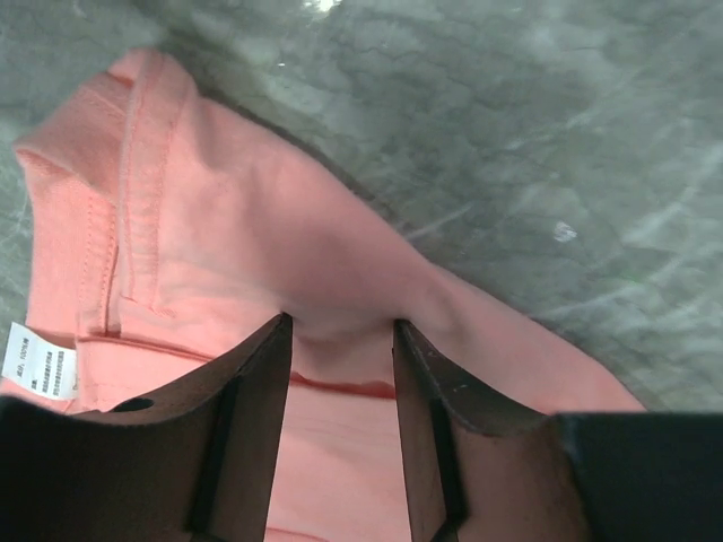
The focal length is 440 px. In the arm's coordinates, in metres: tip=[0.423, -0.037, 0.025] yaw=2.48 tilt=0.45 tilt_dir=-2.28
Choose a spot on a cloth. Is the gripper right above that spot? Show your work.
Cloth: pixel (189, 226)
Going straight down, the gripper lands at: (342, 321)
Error right in the image ≈ -0.046 m
Error up in the image ≈ 0.035 m
Image right, in the arm's axes = (cos(yaw), sin(yaw)) = (cos(2.48), sin(2.48)) = (-0.789, 0.614)
Image up, in the arm's axes = (-sin(yaw), cos(yaw)) = (-0.614, -0.789)
Move = error right × image right + error up × image up = -0.046 × (-0.789, 0.614) + 0.035 × (-0.614, -0.789) = (0.015, -0.056) m
New position = tip + move = (0.423, -0.037) + (0.015, -0.056) = (0.438, -0.093) m
Distance to move = √(0.015² + (-0.056)²) = 0.058 m
Lined up (within 0.02 m)? 0.058 ≥ 0.02, so no
